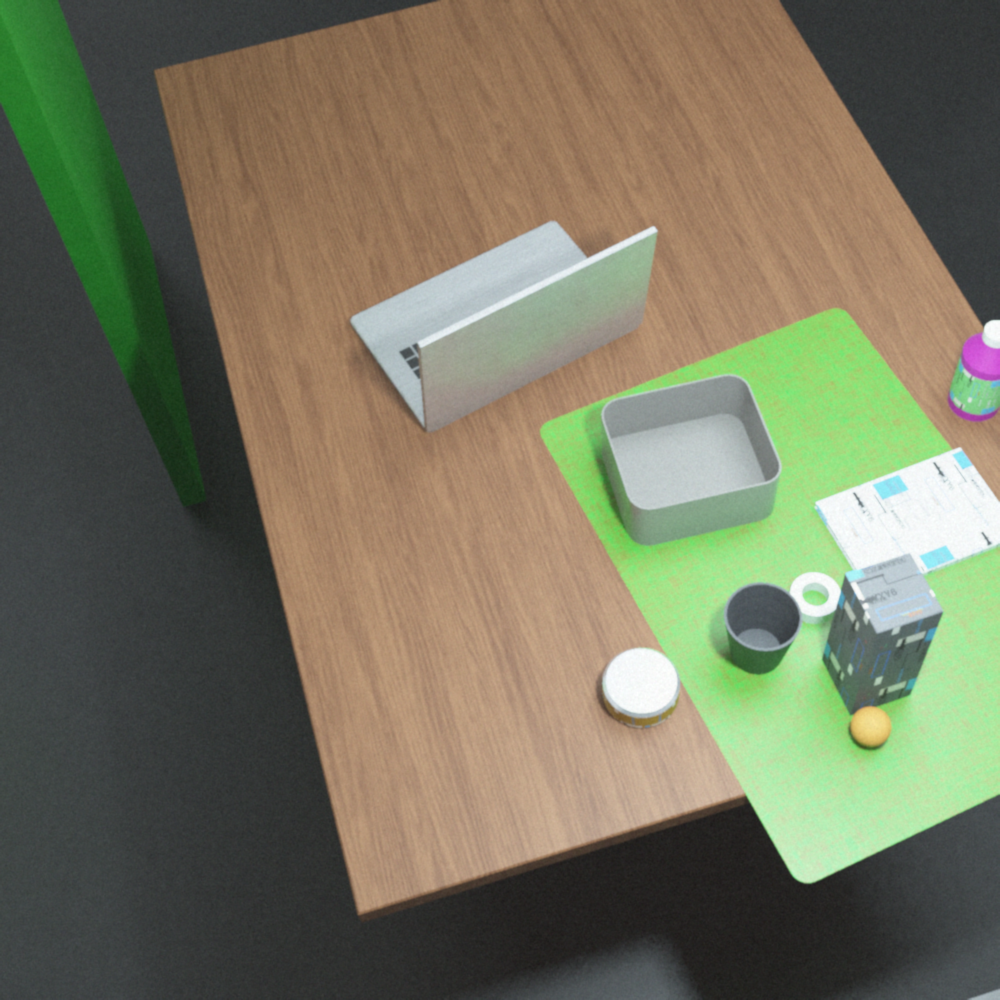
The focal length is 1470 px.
> Between the can near x=641, y=687 and the spot at pixel x=641, y=476, what's the distance, in feet? Leave out the unit.
1.0
> Compute the depth of the cup near x=761, y=626 in camera coordinates. (Unit: feet) Leave out the unit.
5.5
> Camera distance of the can near x=641, y=687, in feet? Leave out the unit.
5.3
> In this picture, how far from the camera is the spot at pixel x=725, y=465, in feet? Leave out the unit.
5.9
